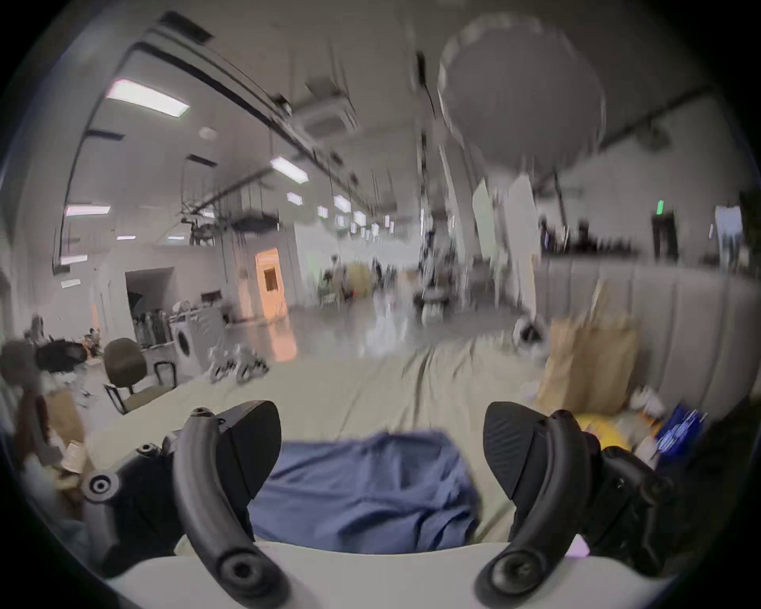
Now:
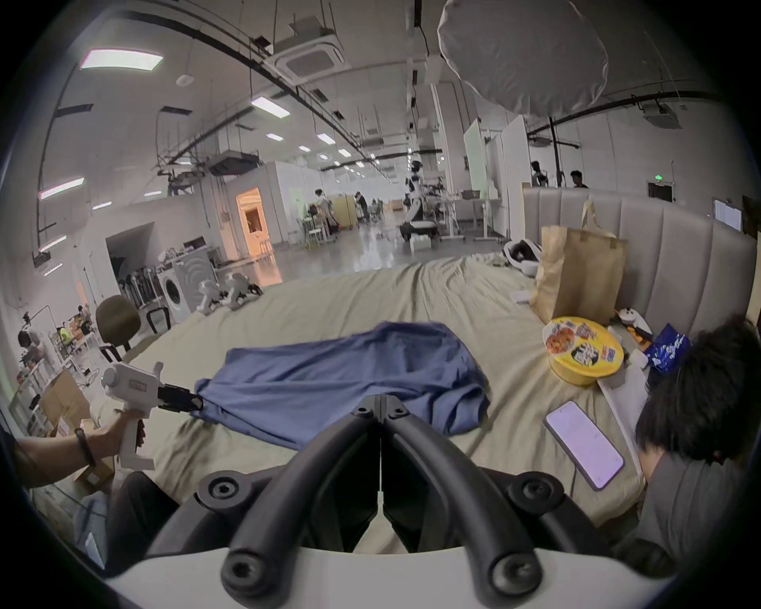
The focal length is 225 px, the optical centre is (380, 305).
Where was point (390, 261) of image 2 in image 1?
[404, 331]
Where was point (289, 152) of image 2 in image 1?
[308, 213]
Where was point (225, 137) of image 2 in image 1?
[247, 195]
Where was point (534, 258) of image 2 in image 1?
[544, 341]
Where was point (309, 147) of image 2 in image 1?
[326, 209]
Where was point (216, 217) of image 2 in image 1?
[234, 273]
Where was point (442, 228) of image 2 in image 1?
[454, 299]
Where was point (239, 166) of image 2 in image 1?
[260, 225]
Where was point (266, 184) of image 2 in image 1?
[284, 246]
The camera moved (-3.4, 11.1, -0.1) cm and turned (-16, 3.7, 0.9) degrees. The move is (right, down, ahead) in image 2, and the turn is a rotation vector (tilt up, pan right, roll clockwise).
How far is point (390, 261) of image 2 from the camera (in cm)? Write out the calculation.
Same point in image 1: (404, 331)
Lens distortion: small
Without the rotation = (404, 331) rotated by (16, -3.7, -0.9) degrees = (389, 267)
Parallax in y = 267 - 261 = 6 px, too small to triangulate
Depth by eye: about 318.2 cm
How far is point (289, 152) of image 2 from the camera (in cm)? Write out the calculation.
Same point in image 1: (308, 213)
Lens distortion: too large to triangulate
Depth by eye: about 604.6 cm
